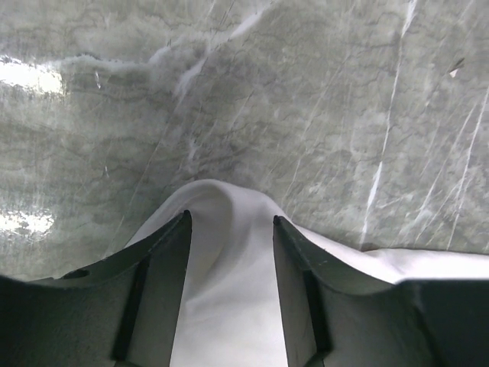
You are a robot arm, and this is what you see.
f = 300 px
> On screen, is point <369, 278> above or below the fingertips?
Below.
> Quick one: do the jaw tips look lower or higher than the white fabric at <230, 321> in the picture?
Higher.
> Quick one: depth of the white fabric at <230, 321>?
Approx. 176 millimeters.
